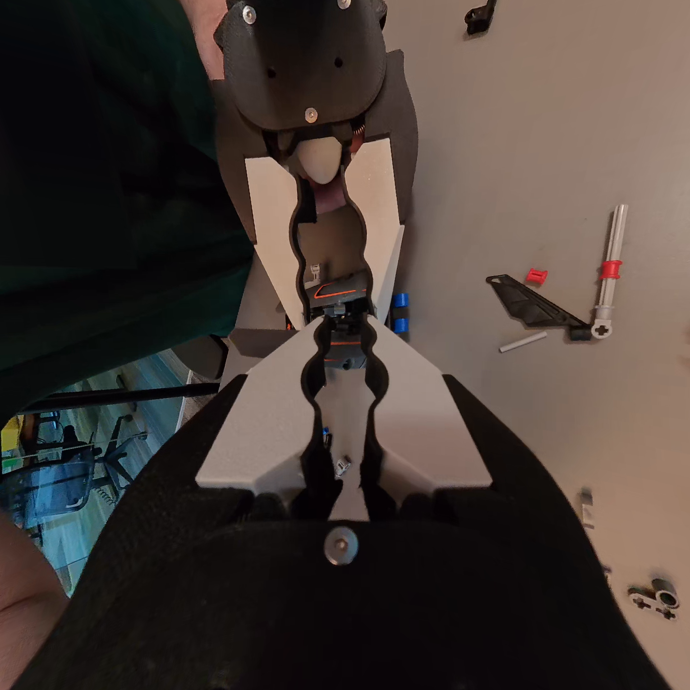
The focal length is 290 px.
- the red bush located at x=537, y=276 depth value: 15.5 cm
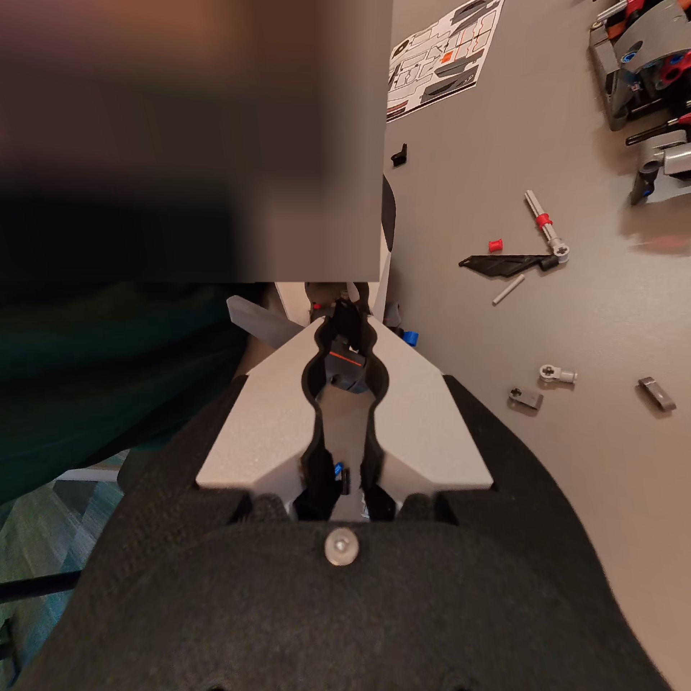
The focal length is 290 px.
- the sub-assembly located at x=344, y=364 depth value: 16.8 cm
